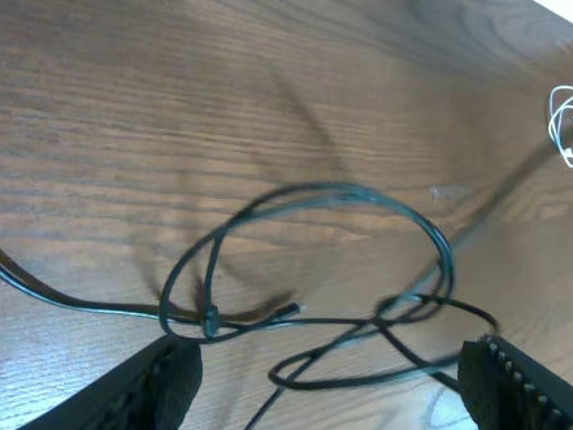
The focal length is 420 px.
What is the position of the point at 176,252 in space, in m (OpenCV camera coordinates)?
(-0.078, 0.027, 0.311)

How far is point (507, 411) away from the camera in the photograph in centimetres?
7.6

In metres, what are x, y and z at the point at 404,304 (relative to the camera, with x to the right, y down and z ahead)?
(0.126, 0.096, 0.440)

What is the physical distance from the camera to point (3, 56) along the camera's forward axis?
0.261 m

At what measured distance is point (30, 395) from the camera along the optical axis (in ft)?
0.862

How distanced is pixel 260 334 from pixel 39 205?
18.0cm

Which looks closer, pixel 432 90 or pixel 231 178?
pixel 231 178

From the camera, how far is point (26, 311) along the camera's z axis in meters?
0.263

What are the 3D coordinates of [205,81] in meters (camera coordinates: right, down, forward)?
(-0.060, -0.102, 0.328)

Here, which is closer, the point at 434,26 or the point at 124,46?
the point at 124,46

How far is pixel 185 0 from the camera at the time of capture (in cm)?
32.0

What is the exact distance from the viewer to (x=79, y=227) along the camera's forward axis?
0.279 meters

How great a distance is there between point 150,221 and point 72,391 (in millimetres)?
115

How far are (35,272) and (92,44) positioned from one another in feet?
0.484

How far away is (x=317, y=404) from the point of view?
1.228 ft

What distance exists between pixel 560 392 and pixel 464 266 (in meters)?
0.474

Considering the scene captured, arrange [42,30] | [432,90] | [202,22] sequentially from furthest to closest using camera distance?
[432,90]
[202,22]
[42,30]

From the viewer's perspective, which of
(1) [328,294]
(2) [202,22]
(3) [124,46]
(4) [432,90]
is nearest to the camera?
(3) [124,46]

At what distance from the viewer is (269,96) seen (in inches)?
14.07

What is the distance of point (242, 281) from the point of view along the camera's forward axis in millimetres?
339

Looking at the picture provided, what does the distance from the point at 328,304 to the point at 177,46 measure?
24.6cm

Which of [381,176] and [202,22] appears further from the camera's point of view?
[381,176]

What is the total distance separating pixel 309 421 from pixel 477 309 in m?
0.270
